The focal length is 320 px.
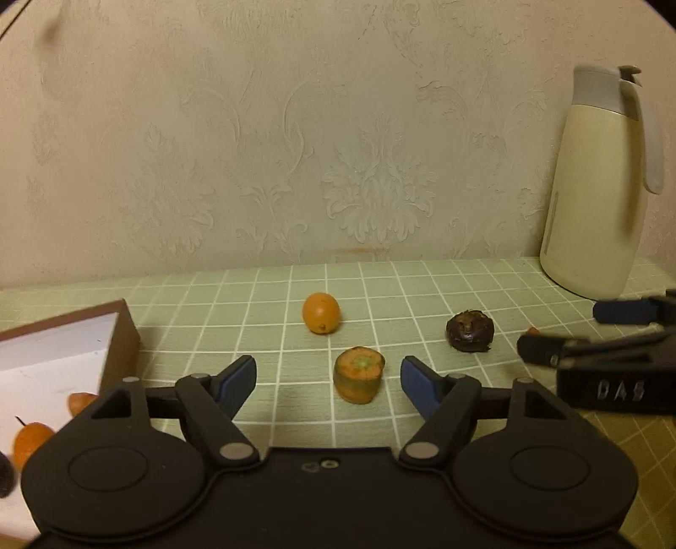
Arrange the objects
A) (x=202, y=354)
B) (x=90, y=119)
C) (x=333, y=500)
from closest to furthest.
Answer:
(x=333, y=500) < (x=202, y=354) < (x=90, y=119)

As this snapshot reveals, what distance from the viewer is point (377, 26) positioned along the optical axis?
251 millimetres

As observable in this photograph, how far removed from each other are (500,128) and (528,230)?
15.0cm

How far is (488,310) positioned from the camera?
0.902 feet

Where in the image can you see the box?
[64,351]

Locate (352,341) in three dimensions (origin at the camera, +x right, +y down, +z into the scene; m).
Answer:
(0.016, 0.044, 0.249)

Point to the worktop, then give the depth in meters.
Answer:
[423, 287], 0.314 meters

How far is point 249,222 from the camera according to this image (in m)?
0.36

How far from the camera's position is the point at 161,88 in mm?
269

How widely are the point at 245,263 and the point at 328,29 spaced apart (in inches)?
11.78

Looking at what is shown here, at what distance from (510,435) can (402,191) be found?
32.7 centimetres

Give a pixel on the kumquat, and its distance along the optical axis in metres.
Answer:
(321, 313), 0.247 metres

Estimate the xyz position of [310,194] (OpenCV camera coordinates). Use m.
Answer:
(-0.024, -0.104, 0.348)

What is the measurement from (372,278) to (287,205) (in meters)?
0.13

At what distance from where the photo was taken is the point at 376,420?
0.18 metres

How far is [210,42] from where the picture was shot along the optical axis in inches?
9.79

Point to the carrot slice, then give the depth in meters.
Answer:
(359,380), 0.185 meters

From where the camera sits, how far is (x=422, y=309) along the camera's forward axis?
0.28 meters

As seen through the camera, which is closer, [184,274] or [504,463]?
[504,463]

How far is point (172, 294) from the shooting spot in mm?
315
